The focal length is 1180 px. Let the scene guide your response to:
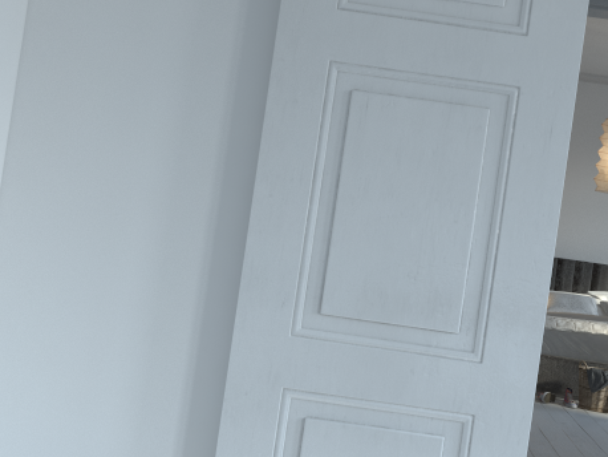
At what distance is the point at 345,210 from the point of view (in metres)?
2.56

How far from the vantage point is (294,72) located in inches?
101

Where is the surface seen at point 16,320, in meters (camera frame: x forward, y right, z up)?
(2.69, -0.64, -0.20)

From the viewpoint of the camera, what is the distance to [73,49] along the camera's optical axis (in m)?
2.68

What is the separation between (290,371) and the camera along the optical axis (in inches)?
101

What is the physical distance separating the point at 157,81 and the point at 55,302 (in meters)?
0.54

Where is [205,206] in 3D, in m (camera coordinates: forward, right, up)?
(2.65, -0.22, 0.05)

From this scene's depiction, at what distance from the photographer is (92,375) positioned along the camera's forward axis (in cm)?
268

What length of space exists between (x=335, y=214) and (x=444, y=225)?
24 cm

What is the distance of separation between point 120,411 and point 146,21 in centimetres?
87

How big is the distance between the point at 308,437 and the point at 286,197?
0.52 metres

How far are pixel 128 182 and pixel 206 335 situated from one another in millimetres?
384

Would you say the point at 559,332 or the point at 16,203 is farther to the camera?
the point at 559,332

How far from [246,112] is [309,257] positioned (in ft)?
1.19

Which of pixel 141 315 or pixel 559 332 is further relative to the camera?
pixel 559 332

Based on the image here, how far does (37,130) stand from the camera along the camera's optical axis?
2.68 metres

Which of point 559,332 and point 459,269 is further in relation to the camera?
point 559,332

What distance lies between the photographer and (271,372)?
8.44 ft

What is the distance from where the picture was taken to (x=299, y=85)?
8.41ft

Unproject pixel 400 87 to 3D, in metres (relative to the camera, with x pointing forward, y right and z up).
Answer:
(2.55, 0.21, 0.31)

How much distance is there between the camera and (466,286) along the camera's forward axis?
2546mm
